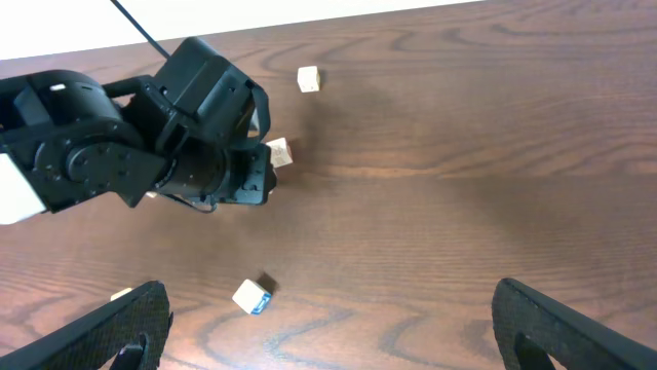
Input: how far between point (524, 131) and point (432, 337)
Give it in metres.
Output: Approx. 0.306 m
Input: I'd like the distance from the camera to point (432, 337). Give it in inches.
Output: Approx. 14.8 in
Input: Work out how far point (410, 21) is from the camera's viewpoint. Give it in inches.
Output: Approx. 23.5 in
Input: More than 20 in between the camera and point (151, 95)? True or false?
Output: False
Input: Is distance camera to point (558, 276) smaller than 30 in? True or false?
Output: True
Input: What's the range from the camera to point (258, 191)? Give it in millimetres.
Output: Approx. 351 mm
